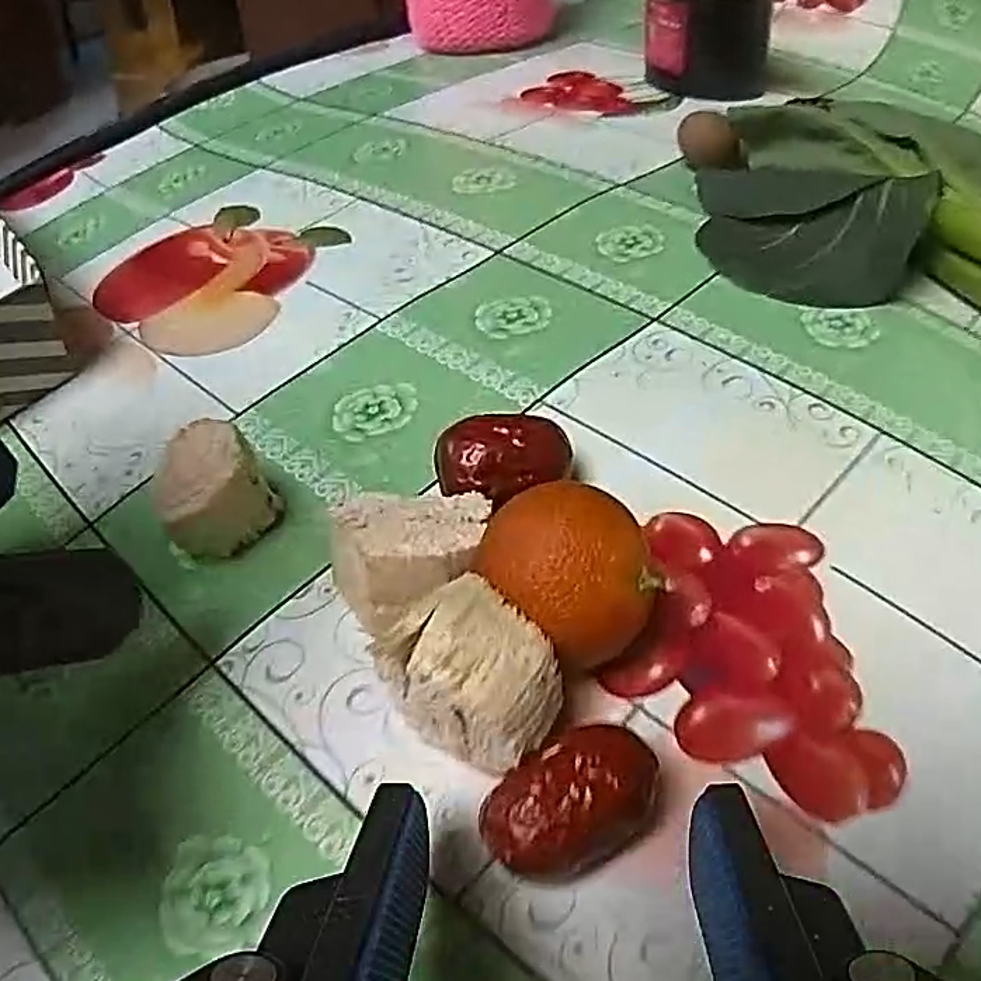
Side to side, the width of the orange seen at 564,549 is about 3.1 centimetres.
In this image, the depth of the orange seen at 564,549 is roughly 13.8 centimetres.
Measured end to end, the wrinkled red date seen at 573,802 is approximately 2.9 centimetres.
